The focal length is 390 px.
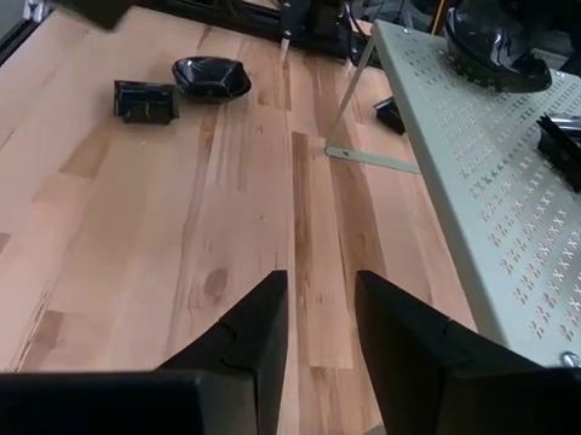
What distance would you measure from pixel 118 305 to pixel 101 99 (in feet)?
0.81

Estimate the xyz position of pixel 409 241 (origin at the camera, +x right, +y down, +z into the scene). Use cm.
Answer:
(12.2, 2.4, 40.2)

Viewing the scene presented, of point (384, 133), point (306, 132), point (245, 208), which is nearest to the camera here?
point (245, 208)

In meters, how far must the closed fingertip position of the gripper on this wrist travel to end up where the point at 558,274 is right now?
0.15

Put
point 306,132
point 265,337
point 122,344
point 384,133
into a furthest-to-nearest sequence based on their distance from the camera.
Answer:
1. point 384,133
2. point 306,132
3. point 122,344
4. point 265,337

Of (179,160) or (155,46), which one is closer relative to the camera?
(179,160)

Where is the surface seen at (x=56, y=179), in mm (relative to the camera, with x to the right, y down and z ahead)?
(-201, -33, 332)

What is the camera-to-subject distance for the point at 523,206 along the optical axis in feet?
0.73

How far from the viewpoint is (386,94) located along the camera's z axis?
600 millimetres

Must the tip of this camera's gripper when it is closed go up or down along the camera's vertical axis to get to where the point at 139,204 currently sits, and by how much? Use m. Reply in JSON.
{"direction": "up", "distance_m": 0.030}

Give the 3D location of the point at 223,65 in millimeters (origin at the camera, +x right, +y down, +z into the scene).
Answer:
(-81, -182, 467)

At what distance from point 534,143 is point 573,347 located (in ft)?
0.55

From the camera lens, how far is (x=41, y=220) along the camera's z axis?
0.30 metres

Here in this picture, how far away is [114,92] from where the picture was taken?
40.9 cm

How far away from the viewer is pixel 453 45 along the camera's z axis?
310 millimetres

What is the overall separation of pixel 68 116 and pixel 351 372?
0.35 meters

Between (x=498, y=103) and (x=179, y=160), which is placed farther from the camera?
(x=179, y=160)

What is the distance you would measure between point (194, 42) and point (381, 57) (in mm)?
325

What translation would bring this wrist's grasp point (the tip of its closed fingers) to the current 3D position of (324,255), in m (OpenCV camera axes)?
(0.021, 0.016, 0.249)

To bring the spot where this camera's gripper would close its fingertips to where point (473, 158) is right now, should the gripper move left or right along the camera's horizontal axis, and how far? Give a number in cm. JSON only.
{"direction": "right", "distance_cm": 10.4}

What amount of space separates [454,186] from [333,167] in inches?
9.34

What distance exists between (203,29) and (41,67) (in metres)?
0.24

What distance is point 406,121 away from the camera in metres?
0.26

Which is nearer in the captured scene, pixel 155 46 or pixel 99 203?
pixel 99 203

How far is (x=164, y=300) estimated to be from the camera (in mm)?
289

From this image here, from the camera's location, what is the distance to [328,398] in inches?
10.83

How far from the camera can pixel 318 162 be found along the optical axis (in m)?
0.45
